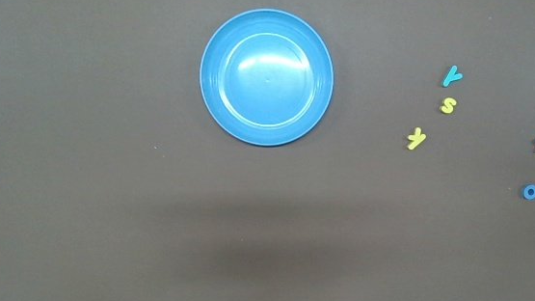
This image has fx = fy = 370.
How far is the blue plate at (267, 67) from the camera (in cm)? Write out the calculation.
Actual size ≈ 19.8 cm
Edges: (266, 10), (266, 145)
Apparent size = 145 - 10 = 135 px
Depth = focal length × actual size / apparent size = 370 × 19.8 / 135 = 54.3 cm
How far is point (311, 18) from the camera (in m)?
0.566
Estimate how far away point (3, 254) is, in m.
0.610
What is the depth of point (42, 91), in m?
0.567
